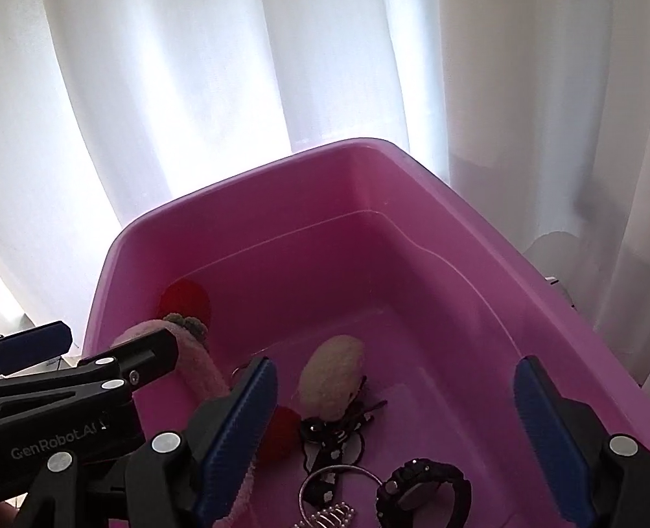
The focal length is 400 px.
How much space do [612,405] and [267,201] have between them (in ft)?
0.987

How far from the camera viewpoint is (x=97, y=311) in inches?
10.01

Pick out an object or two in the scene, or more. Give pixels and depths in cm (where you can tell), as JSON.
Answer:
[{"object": "silver ring", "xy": [380, 488]}, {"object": "pink plastic tub", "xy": [459, 243], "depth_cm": 24.4}, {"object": "cream pompom", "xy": [332, 369], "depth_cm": 33.2}, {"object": "black watch", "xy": [426, 495], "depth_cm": 26.2}]

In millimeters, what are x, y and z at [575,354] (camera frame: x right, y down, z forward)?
(115, 43, 156)

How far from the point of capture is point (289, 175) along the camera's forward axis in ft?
1.122

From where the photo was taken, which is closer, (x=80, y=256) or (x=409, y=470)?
(x=409, y=470)

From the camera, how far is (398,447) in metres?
0.323

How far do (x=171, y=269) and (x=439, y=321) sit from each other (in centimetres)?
24.0

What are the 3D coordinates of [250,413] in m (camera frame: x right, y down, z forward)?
(-0.020, 0.037, 0.095)

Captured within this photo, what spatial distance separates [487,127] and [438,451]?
0.280 m

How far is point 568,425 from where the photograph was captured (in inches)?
2.83

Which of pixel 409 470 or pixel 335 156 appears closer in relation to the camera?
pixel 409 470

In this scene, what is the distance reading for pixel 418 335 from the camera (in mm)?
374

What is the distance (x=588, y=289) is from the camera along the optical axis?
372 millimetres

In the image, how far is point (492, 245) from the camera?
210mm

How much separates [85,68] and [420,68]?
290mm

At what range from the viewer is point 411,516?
0.262 meters

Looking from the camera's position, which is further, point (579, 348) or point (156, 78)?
point (156, 78)
